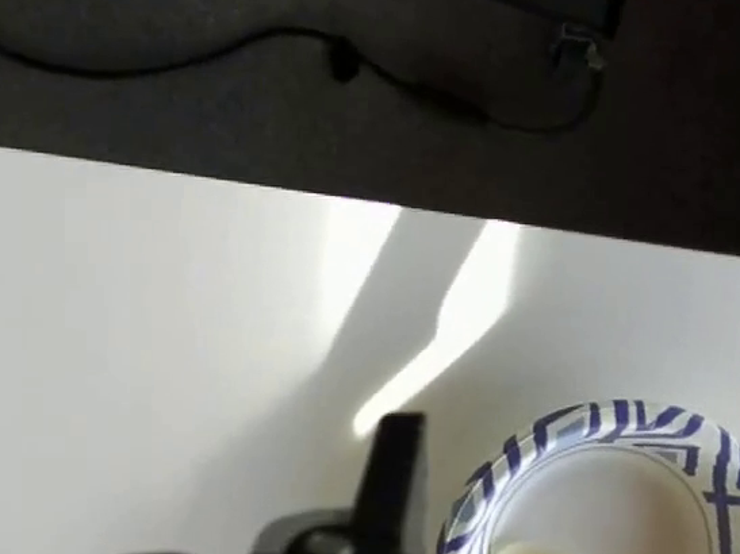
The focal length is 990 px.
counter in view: Yep.
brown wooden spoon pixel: Not in view.
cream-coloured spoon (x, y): Not in the image.
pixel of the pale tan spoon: Not visible.
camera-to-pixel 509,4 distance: 111.3 cm.
